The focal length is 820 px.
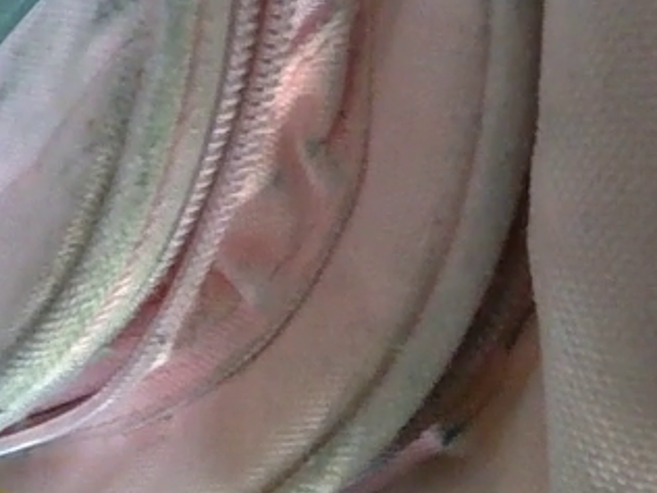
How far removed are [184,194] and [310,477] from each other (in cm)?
3.8

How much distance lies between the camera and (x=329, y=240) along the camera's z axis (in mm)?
101

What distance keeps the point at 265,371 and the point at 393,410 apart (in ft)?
0.059

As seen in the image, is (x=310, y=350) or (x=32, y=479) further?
(x=32, y=479)

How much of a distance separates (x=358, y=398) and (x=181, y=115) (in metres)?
0.039

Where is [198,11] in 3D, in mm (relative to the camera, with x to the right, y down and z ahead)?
(-14, -25, 86)

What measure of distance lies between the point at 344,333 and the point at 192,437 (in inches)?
1.18

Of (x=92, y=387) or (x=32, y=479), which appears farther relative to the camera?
(x=32, y=479)

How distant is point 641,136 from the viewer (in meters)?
0.081

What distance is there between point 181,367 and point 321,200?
0.105ft

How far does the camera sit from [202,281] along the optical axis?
105 mm

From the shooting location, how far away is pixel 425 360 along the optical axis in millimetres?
97

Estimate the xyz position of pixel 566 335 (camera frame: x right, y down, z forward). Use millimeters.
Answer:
(24, 9, 84)

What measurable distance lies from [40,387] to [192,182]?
38 mm

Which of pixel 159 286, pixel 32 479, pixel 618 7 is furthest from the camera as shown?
pixel 32 479

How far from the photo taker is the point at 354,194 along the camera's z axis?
0.099m

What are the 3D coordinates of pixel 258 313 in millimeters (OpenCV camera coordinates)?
(-9, 9, 106)

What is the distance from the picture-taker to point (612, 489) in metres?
0.083

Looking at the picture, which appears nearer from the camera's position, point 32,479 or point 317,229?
point 317,229

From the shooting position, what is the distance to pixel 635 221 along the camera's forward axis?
8.0cm

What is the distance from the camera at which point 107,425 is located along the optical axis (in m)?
0.123

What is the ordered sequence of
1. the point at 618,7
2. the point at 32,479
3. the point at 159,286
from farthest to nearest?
the point at 32,479 → the point at 159,286 → the point at 618,7

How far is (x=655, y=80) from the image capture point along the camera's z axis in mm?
81
